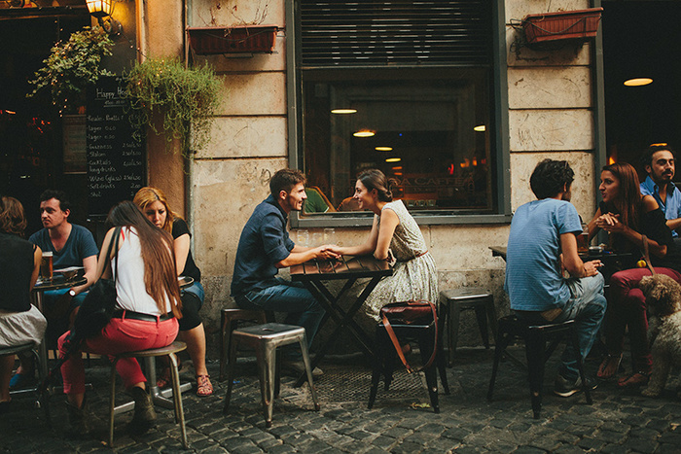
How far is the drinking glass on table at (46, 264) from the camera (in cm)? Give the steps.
Edge pixels: (46, 251), (46, 280)
Actual size: about 22.0 cm
Size in pixels = 280 - 251 = 29 px
Focal length: about 520 px
Depth = focal length * actual size / size in pixels = 520 * 22.0 / 29 = 394.5 cm
